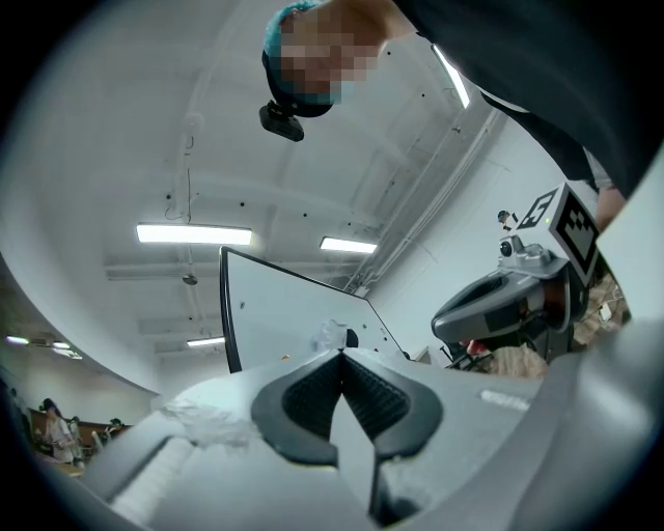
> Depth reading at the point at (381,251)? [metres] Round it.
Maybe 4.0 m.
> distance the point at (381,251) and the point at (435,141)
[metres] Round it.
It comes to 3.1 m.
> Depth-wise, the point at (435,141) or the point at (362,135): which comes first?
I'd say the point at (362,135).
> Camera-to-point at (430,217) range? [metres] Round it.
3.2 m or so.
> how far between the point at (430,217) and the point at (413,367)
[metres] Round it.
The distance is about 3.9 m.
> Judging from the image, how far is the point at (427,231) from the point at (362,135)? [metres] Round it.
It's about 2.5 m.
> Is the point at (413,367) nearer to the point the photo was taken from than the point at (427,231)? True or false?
True.
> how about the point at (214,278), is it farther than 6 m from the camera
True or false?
False.
